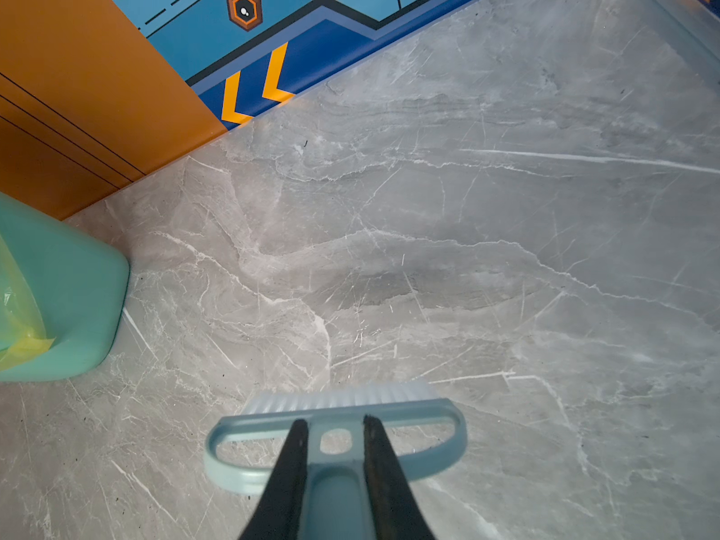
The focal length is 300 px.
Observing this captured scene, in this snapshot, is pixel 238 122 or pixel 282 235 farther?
pixel 238 122

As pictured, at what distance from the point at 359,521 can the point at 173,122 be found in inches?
23.50

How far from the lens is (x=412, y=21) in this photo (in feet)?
1.409

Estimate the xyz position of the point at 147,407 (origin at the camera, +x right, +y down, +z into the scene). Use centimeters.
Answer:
(-25.8, 15.6, 35.2)

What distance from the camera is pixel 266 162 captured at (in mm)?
424

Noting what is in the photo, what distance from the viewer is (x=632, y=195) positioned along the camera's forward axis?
0.866 ft

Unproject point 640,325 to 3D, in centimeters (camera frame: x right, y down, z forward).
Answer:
(19.9, 3.6, 23.6)

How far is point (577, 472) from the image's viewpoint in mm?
220

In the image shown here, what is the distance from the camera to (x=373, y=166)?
0.359 meters

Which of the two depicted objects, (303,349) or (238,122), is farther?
(238,122)

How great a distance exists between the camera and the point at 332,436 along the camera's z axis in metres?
0.084

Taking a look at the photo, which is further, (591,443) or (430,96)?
(430,96)

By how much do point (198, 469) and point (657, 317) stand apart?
1.361 feet

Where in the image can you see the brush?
(335, 406)

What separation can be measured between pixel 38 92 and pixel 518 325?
26.69 inches

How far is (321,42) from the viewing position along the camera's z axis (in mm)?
428

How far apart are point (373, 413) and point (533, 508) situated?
19.0 centimetres

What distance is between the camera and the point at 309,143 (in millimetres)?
408
